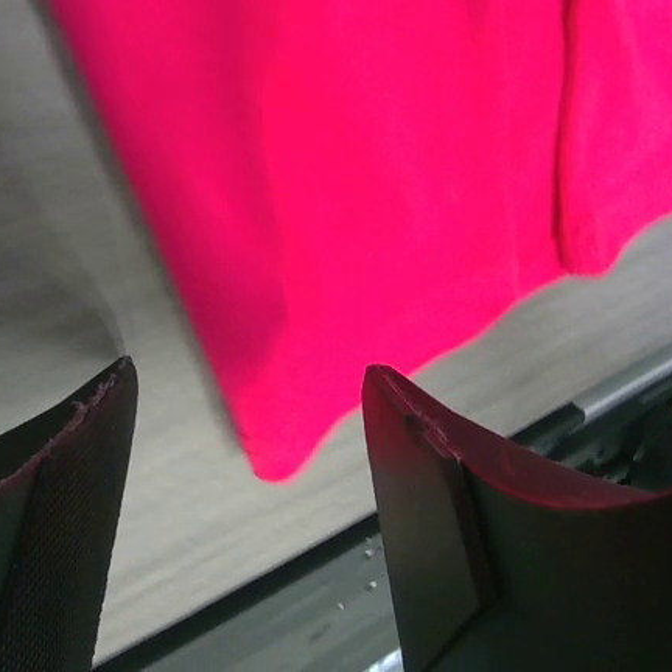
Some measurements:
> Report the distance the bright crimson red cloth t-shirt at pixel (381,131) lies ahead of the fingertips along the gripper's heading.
Approx. 52 mm.
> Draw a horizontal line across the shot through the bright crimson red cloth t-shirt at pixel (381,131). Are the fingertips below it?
Yes.
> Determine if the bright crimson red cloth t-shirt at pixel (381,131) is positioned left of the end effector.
No.
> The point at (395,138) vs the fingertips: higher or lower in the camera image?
Higher.
